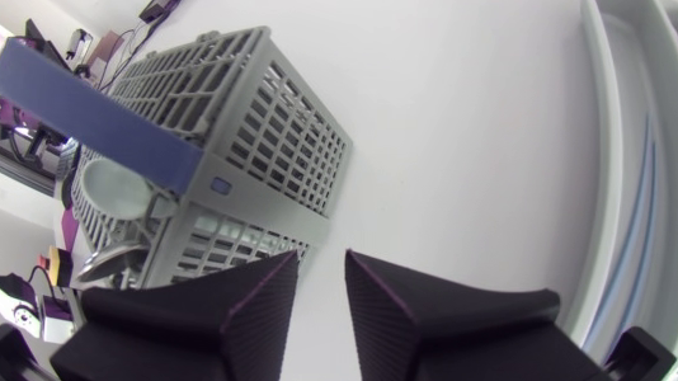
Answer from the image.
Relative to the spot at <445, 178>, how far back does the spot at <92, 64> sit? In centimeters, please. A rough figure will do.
approximately 117 centimetres
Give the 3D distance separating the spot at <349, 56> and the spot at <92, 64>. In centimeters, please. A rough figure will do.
approximately 222 centimetres
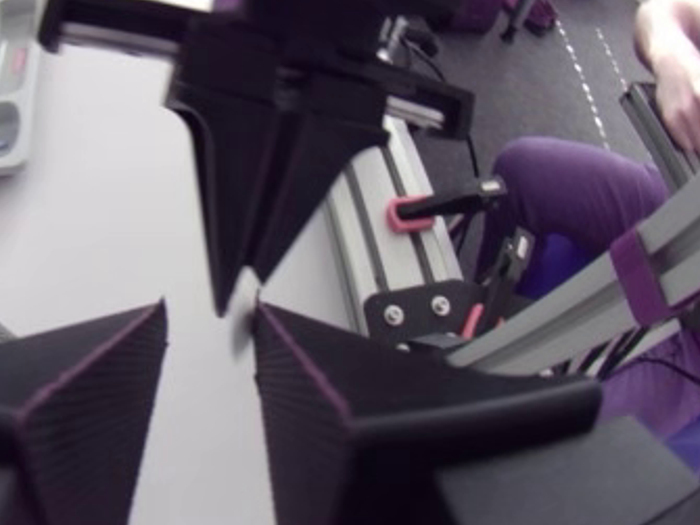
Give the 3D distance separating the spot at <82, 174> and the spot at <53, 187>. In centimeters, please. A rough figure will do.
approximately 3 centimetres
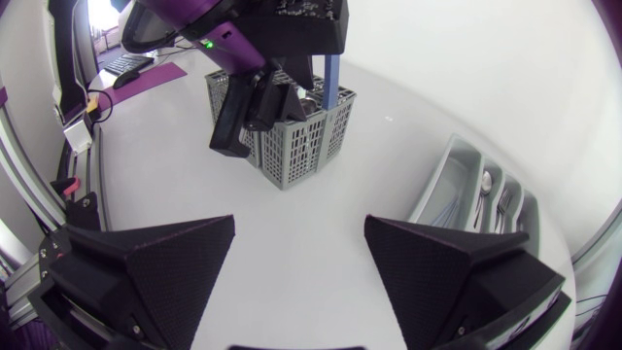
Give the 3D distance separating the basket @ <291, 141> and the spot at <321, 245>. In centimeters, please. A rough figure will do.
approximately 13 centimetres
